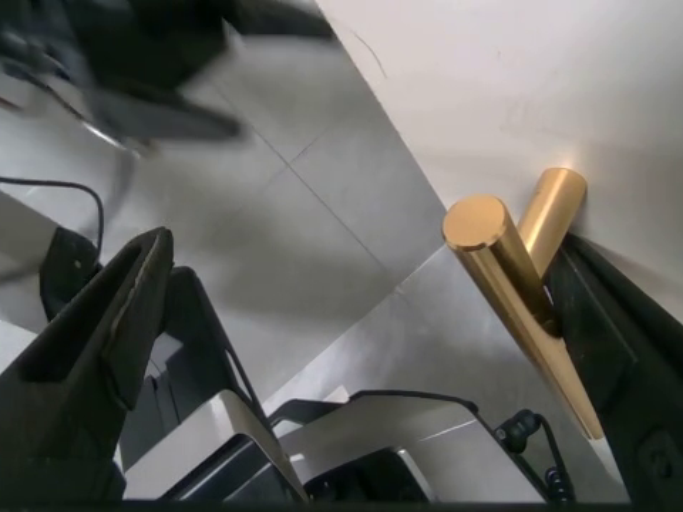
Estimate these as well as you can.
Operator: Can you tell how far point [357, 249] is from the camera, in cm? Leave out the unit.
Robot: 80
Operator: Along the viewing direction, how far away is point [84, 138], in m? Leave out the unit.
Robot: 0.54
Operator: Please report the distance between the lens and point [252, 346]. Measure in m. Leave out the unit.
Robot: 0.88
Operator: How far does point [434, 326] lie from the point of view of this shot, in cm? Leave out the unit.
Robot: 88
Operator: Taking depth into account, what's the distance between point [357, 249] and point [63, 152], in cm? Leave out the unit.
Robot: 46
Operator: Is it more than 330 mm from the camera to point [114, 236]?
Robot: yes
